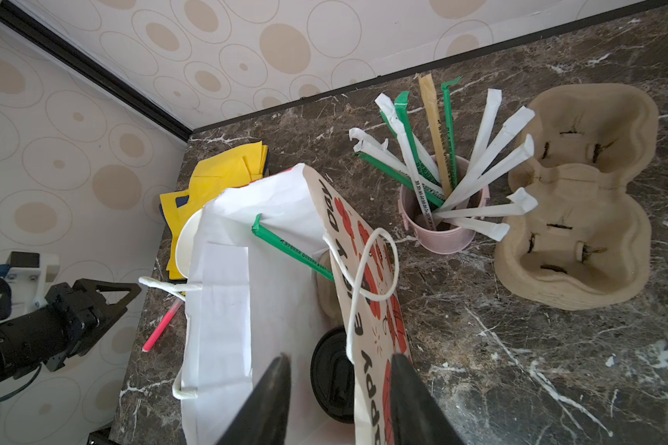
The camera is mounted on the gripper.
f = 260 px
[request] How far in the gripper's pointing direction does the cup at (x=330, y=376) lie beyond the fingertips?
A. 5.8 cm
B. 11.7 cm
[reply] B.
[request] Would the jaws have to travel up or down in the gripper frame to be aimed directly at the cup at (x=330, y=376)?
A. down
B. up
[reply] A.
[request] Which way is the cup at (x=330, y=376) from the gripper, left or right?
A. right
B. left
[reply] B.
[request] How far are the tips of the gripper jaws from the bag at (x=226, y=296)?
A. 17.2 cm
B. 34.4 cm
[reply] A.
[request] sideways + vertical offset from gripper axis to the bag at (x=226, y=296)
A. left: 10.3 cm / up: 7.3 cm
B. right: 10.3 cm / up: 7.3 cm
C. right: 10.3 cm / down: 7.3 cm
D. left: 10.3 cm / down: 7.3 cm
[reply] D.
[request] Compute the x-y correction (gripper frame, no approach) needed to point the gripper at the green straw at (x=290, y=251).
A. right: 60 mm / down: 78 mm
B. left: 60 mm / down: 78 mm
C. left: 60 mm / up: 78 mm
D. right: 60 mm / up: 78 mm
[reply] B.
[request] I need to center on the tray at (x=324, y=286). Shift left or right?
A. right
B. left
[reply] B.
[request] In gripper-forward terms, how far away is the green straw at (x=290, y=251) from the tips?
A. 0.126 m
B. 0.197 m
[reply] B.
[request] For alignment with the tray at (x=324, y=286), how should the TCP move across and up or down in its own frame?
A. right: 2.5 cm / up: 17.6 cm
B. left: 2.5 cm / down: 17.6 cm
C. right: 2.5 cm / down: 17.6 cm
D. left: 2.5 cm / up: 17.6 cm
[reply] B.
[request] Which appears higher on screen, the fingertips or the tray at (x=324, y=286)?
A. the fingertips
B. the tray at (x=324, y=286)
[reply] B.
